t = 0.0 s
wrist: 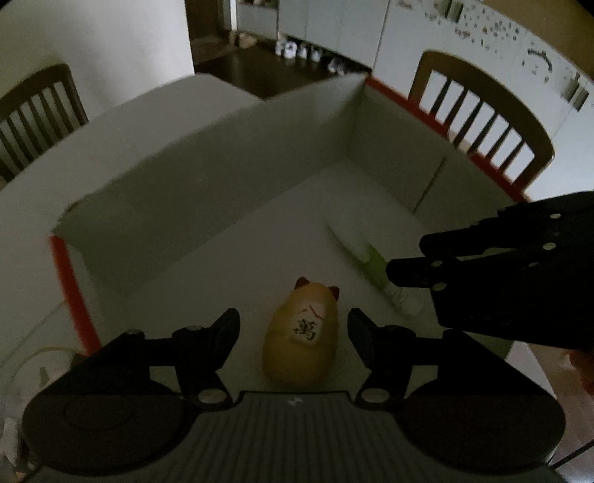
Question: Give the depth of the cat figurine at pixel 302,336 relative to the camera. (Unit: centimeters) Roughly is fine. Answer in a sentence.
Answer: The camera is 13 centimeters from the cat figurine at pixel 302,336.

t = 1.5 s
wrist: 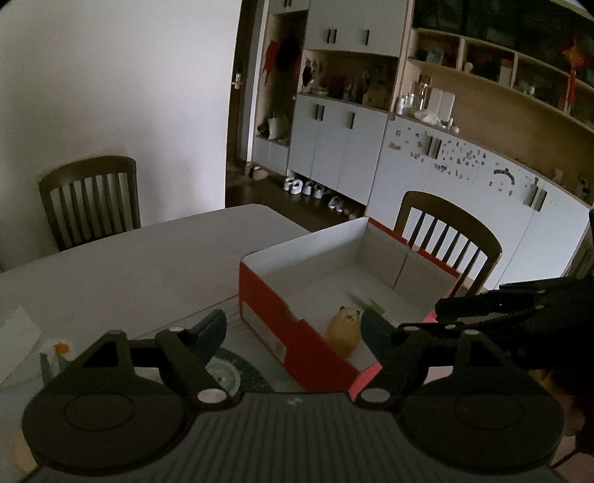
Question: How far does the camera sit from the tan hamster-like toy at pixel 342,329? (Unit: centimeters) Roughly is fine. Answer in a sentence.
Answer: It's 34 centimeters away.

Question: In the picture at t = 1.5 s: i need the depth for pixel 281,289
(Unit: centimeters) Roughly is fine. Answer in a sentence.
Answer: I'd say 43 centimeters.

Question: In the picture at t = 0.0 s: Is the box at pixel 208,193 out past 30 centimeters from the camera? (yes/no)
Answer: no

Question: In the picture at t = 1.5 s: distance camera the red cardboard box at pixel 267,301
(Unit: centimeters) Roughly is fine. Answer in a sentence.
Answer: The red cardboard box at pixel 267,301 sits about 31 centimeters away.

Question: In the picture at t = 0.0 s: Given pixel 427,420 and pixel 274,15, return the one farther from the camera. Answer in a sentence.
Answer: Pixel 274,15 is farther.

